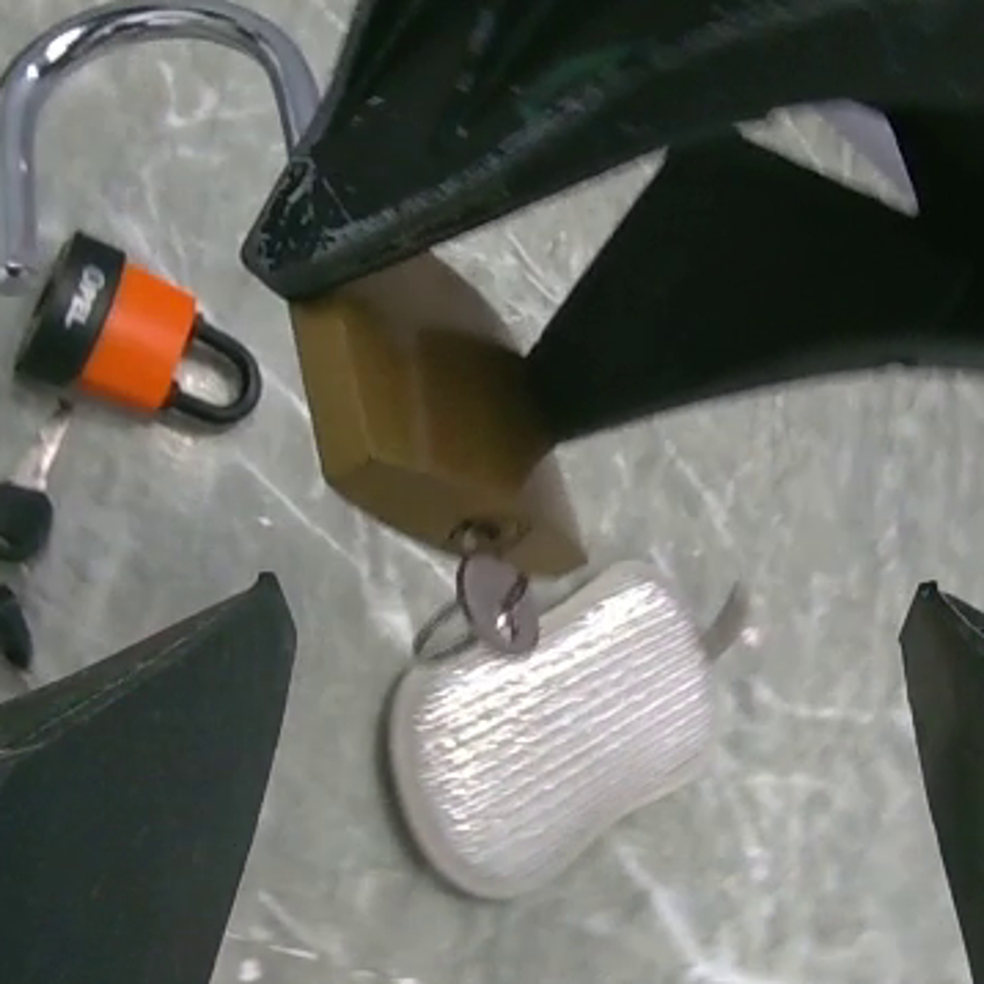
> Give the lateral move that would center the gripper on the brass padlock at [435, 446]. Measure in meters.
left 0.024 meters
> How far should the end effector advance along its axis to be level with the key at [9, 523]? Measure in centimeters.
10.9 centimeters
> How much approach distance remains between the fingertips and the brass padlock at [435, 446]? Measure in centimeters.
2.7 centimeters
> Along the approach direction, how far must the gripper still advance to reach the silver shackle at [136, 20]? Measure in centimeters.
9.5 centimeters
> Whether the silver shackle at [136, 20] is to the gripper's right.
no
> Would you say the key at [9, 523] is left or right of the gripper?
left
